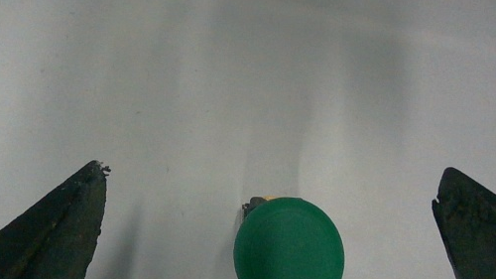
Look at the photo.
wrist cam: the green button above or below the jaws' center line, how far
4.5 centimetres down
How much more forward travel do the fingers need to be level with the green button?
1.2 centimetres
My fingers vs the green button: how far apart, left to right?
0.9 centimetres to the right
